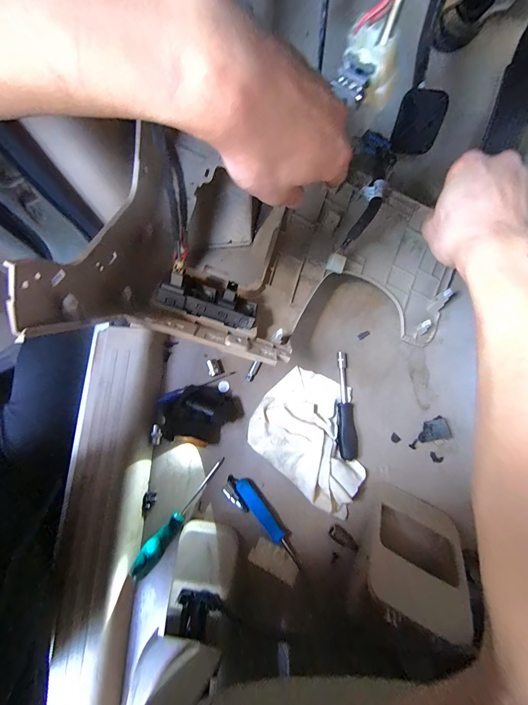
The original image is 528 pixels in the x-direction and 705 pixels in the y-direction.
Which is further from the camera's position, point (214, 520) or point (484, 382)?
point (214, 520)

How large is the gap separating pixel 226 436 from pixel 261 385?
0.321ft

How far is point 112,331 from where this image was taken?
0.445 metres

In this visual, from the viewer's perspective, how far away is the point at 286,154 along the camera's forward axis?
6.82 inches

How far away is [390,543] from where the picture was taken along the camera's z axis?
1.189 ft

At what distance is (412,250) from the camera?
0.442 meters

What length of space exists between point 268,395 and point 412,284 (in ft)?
0.946

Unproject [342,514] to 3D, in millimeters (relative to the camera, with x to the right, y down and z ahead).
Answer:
(116, 239, 418)

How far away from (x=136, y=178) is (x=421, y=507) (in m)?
0.553

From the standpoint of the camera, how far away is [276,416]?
43.2cm

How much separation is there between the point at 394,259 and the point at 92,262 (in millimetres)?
406

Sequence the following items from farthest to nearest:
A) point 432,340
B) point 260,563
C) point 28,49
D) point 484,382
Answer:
point 432,340 → point 260,563 → point 484,382 → point 28,49

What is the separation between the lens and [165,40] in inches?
4.68

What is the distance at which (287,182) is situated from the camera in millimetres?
190

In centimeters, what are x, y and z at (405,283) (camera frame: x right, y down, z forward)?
(22.2, -10.9, 44.5)

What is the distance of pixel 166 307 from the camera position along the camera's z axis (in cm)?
32.7

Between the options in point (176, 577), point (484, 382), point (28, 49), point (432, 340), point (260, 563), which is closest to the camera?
point (28, 49)

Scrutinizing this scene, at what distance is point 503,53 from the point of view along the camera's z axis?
36.8 centimetres

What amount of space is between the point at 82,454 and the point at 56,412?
0.191 m

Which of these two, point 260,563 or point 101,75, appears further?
point 260,563

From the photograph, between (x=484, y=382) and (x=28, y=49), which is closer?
(x=28, y=49)

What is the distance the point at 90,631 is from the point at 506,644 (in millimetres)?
479

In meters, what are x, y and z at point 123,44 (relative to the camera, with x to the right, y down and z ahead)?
(-0.058, -0.127, 0.117)
